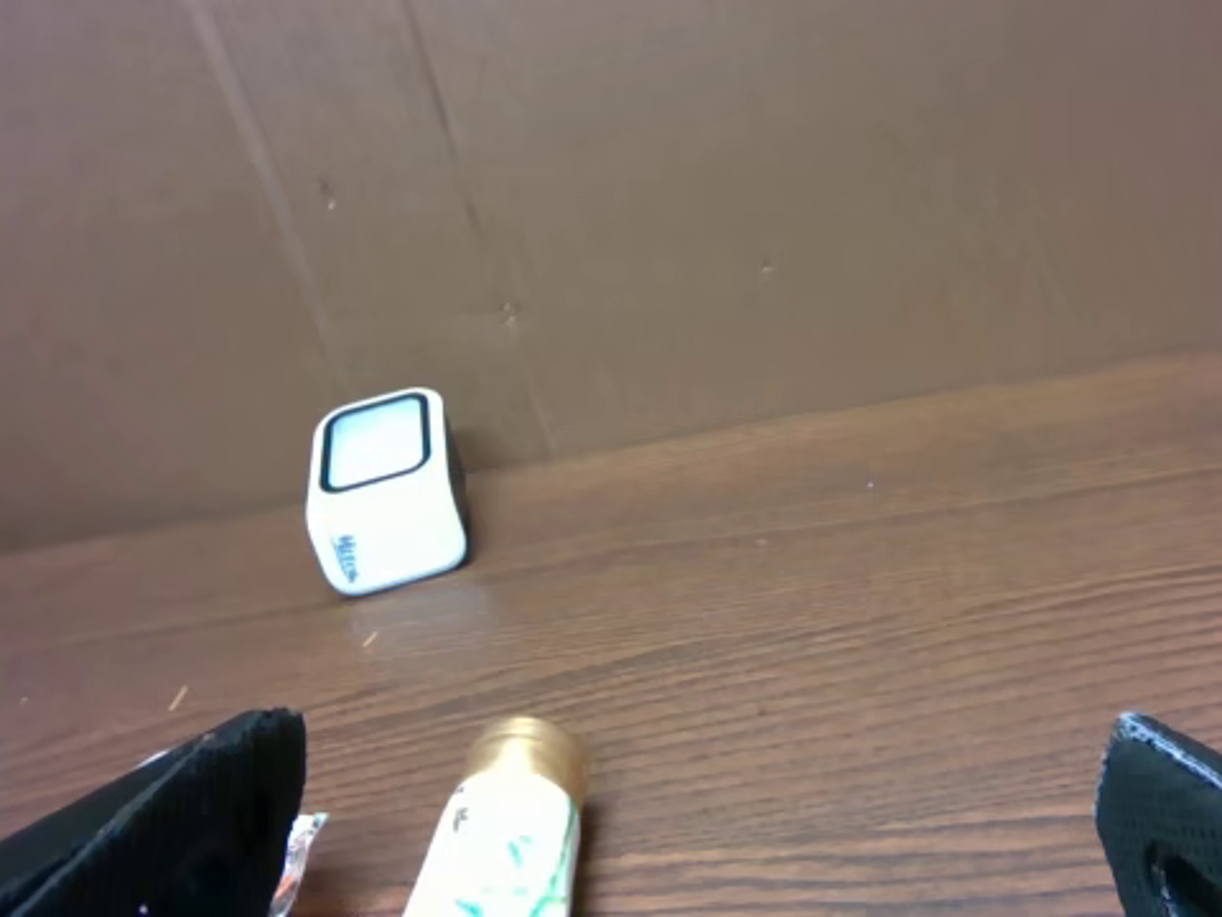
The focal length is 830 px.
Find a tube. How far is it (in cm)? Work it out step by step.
Position in the image: (502, 857)
Opposite edges: (445, 813), (578, 832)
Apparent size = √((578 − 445)² + (832 − 813)²) = 134 px
Actual size ≈ 4.7 cm
Distance from the camera = focal length × actual size / apparent size = 830 × 4.7 / 134 = 29.1 cm
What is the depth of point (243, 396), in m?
0.662
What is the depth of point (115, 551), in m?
0.682
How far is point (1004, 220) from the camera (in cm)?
58.0
